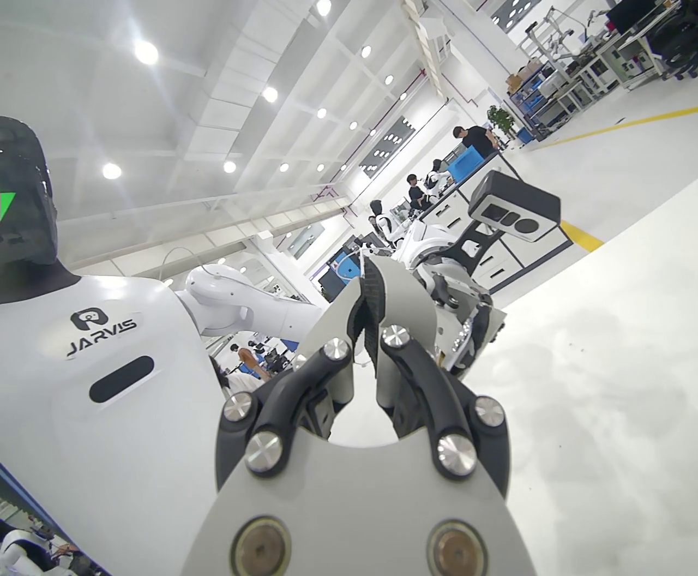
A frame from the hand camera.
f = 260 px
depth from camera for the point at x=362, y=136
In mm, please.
The photo places the point at x=362, y=136 at a depth of 6020 mm.
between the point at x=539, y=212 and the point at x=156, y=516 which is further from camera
Ranking the point at x=539, y=212 and the point at x=156, y=516 by depth, the farther comes out as the point at x=156, y=516.
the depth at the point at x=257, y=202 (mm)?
The point at x=257, y=202 has a depth from the camera of 5144 mm.
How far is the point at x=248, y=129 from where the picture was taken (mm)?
The camera is separated from the point at x=248, y=129 by 3726 mm.
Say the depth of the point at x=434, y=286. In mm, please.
Seen from the camera, the point at x=434, y=286 lies at a depth of 221 mm.
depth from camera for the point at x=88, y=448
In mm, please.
The depth of the point at x=88, y=448 is 233 mm.
